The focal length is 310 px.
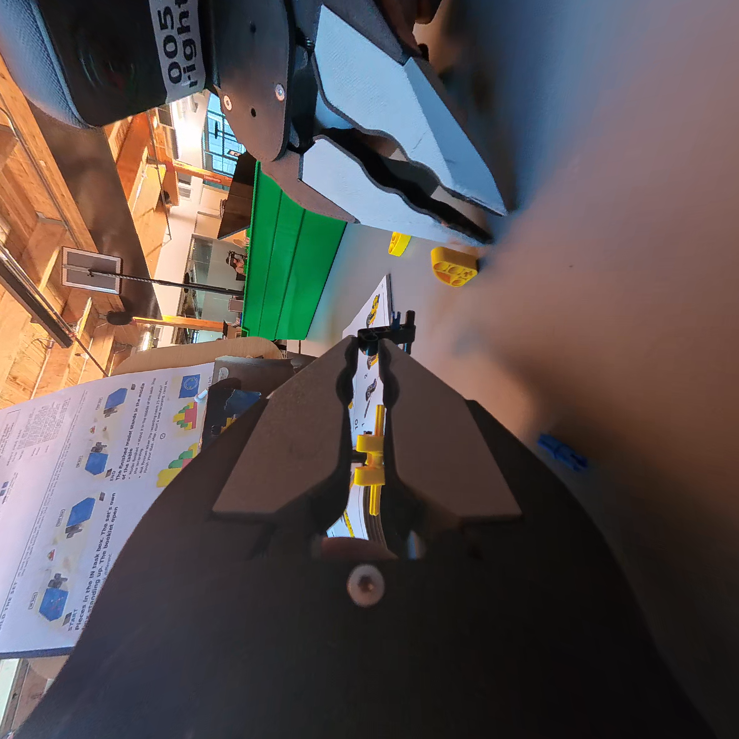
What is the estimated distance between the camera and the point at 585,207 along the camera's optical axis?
101 mm

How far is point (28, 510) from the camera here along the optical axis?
352mm

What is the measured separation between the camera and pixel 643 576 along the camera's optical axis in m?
0.08

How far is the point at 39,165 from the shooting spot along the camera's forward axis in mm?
3561

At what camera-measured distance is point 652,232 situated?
3.27 inches

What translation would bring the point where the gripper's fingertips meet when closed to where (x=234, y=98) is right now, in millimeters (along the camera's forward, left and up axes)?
(5, 68, 123)

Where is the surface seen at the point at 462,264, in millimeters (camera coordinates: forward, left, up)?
(140, -42, 48)

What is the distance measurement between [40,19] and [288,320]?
0.39 metres

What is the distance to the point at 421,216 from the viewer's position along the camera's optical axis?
137 millimetres

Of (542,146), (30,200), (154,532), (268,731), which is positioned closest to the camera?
(268,731)

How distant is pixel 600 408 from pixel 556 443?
0.02 meters

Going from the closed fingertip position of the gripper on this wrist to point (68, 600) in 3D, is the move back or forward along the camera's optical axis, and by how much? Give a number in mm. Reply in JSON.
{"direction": "forward", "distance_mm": 146}

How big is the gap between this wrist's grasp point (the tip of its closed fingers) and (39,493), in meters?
0.46

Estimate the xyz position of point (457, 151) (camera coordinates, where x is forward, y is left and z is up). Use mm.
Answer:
(119, -34, 84)

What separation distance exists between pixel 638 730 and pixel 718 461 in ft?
0.19

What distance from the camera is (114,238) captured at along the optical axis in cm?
469.5

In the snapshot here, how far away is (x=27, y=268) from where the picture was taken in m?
3.91

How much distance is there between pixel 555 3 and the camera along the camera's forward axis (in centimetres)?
11.9

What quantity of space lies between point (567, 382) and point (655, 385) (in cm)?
2.3

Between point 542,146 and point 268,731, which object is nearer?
point 268,731

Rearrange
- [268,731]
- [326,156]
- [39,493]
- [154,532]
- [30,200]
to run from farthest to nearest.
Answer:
[30,200], [39,493], [326,156], [154,532], [268,731]

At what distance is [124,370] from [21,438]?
0.557ft

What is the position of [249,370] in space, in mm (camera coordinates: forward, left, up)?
(317, 122, -1)

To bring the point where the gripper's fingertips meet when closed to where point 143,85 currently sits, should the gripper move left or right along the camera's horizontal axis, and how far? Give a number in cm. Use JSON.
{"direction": "left", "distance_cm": 9.3}

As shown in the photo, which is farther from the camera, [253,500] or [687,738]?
[253,500]

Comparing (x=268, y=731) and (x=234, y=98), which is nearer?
(x=268, y=731)

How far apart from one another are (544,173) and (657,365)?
82mm
